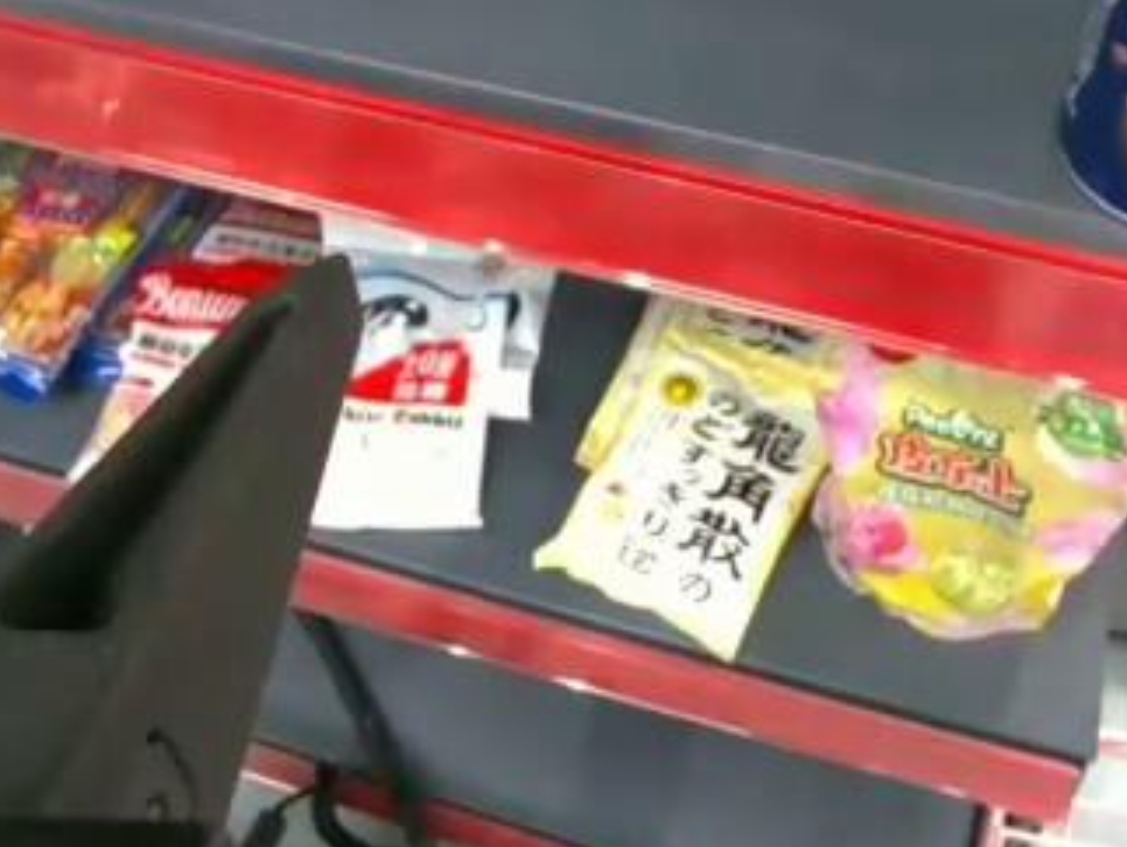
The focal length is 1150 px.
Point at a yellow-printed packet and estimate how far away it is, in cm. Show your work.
Pixel: (673, 533)
Edges: (637, 603), (759, 359)
Apparent span = √((759 − 637)² + (603 − 359)²) = 273 px
Real span ≈ 17.6 cm
Depth = focal length × real span / apparent span = 1150 × 17.6 / 273 = 74.1 cm
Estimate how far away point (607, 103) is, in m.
0.32
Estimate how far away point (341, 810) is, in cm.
104.2
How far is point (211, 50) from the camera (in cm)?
34.4
